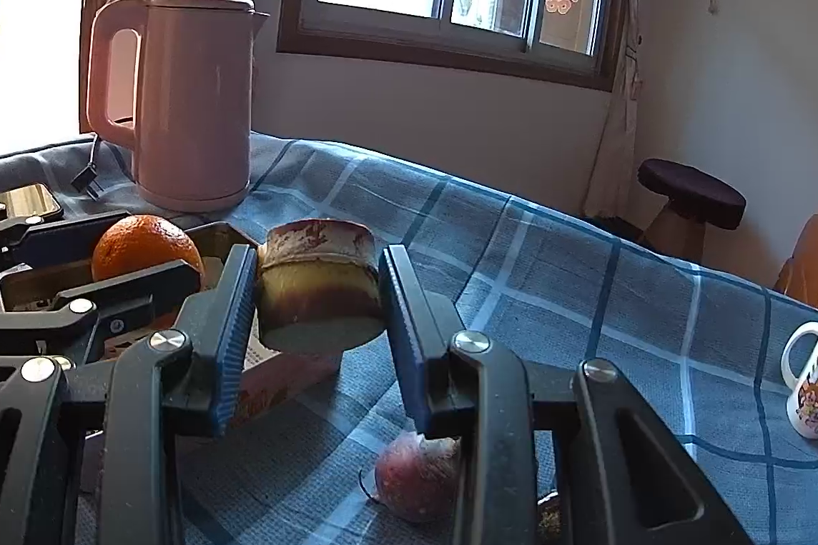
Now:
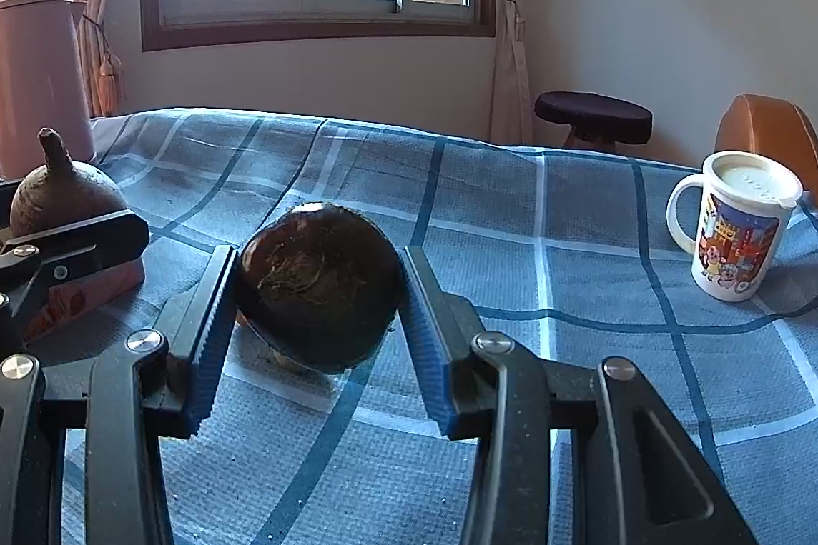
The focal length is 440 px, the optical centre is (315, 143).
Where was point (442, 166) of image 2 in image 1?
[616, 272]
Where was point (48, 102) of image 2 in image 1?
[211, 115]
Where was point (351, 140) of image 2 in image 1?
[536, 228]
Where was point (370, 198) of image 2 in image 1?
[552, 295]
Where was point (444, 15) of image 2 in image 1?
[568, 62]
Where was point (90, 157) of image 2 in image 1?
[246, 181]
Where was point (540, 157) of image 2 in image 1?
[697, 277]
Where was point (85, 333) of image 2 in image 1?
[285, 432]
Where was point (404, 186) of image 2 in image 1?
[582, 288]
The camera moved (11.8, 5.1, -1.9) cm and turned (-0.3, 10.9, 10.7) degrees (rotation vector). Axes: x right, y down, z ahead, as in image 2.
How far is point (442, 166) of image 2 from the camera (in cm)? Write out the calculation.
Match in image 1: (616, 272)
Lens distortion: too large to triangulate
Depth by eye ≈ 40.6 cm
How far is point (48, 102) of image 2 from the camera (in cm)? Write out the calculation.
Match in image 1: (211, 115)
Lens distortion: too large to triangulate
Depth by eye ≈ 44.9 cm
